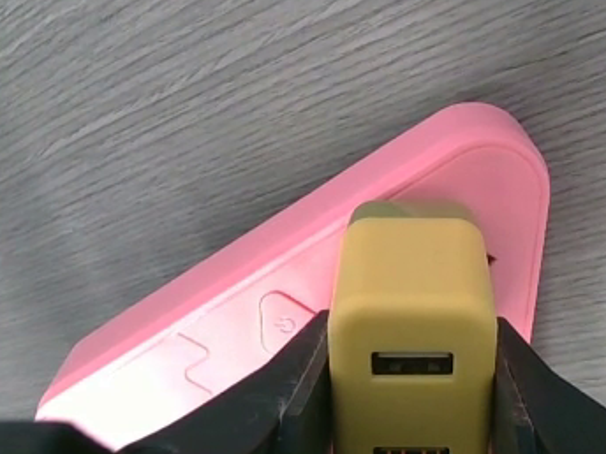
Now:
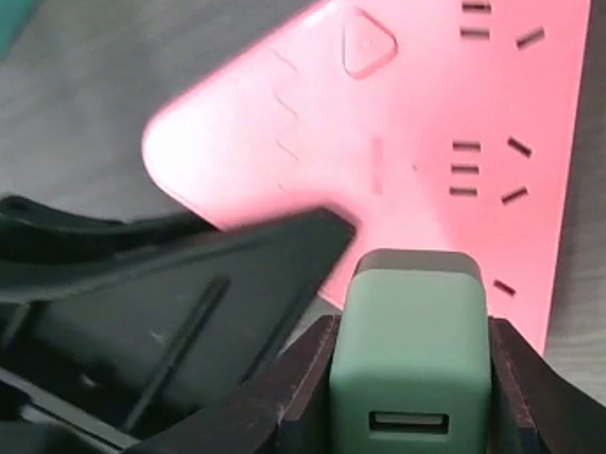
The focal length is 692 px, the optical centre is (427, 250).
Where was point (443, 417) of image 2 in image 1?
moved
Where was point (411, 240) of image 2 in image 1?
hidden
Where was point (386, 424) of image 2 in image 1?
moved
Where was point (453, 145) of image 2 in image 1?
hidden
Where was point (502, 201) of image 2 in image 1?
hidden
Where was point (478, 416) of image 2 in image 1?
moved
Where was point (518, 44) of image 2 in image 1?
hidden
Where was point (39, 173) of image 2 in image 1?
out of view
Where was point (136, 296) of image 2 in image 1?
out of view
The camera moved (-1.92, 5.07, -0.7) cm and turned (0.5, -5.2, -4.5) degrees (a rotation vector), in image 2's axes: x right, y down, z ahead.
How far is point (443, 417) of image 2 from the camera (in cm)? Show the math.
In image 1: it moved, so can't triangulate
Depth ≈ 11.2 cm
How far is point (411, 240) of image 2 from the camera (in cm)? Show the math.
In image 1: hidden, so can't triangulate
Depth ≈ 19.5 cm
